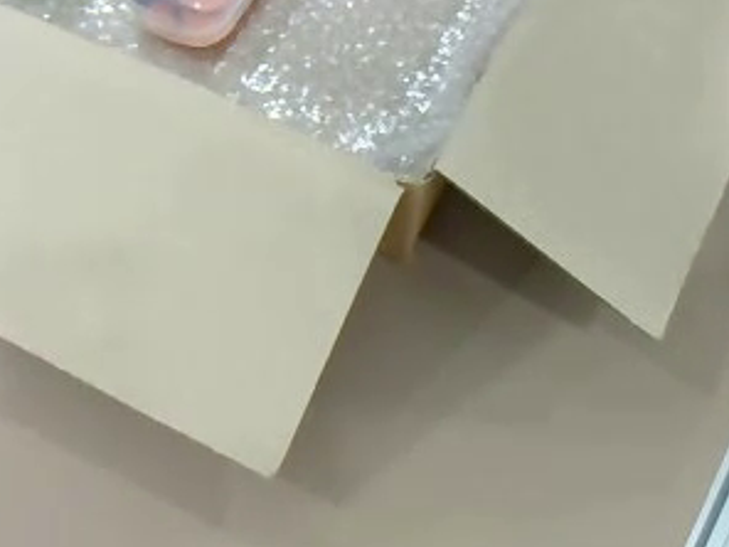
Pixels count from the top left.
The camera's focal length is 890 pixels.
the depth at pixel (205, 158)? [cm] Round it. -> 33 centimetres.
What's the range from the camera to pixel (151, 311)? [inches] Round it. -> 14 inches.
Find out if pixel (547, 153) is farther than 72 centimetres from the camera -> Nope.
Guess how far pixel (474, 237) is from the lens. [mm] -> 414 millimetres.
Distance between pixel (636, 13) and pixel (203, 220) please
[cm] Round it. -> 19 centimetres.
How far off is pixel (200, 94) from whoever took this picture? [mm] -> 324 millimetres.
